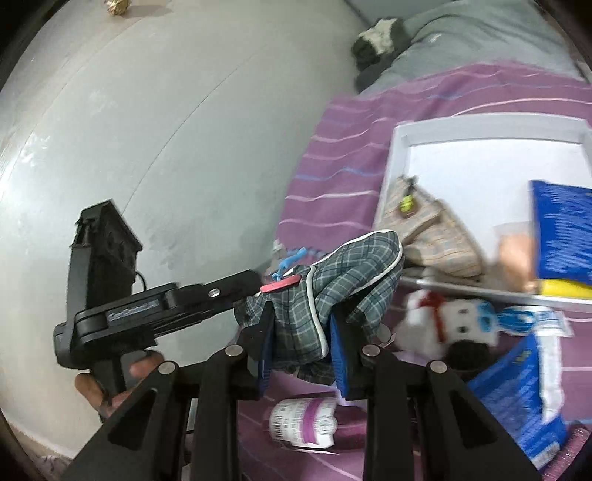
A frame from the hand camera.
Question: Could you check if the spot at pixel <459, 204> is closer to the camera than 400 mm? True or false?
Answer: true

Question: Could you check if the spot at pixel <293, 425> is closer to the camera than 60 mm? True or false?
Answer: false

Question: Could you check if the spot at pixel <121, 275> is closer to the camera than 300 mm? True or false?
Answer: true

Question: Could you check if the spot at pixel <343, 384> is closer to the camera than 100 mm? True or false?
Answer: true

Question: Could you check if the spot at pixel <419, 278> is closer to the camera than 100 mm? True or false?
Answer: false

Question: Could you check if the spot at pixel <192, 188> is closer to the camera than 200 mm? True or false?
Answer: false

